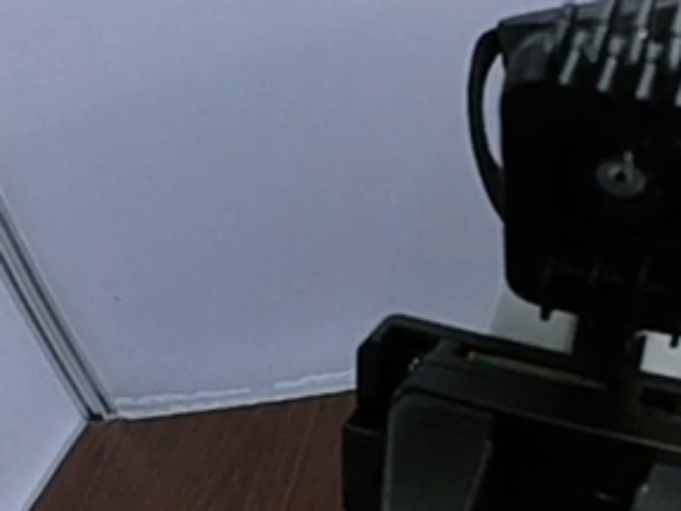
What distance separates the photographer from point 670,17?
0.319 feet

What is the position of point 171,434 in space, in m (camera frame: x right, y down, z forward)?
(-0.175, 0.181, 0.795)

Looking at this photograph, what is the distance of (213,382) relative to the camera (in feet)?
2.87

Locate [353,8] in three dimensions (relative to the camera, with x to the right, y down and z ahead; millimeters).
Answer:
(8, -203, 636)

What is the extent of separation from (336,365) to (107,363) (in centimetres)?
28.5

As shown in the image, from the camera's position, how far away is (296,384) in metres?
0.82

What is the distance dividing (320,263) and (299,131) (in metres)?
0.13

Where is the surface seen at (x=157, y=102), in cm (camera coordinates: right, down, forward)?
(-17.4, -13.9, 72.8)

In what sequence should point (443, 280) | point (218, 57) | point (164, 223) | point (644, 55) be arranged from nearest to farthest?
1. point (644, 55)
2. point (218, 57)
3. point (443, 280)
4. point (164, 223)

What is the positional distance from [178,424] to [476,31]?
489 mm

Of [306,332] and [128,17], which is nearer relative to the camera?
[128,17]

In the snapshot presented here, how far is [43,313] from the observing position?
2.876ft

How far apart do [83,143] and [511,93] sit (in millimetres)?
731

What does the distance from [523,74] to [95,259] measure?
0.79 meters

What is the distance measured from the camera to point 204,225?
0.78 meters

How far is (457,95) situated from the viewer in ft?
2.13

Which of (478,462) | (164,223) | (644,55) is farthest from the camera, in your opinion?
(164,223)

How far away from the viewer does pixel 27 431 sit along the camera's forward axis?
32.71 inches

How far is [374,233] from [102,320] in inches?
13.69

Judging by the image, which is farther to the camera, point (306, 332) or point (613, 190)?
point (306, 332)

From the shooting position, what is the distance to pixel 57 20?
71.5cm

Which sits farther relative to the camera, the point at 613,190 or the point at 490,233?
the point at 490,233

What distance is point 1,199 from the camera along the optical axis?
83.3 centimetres
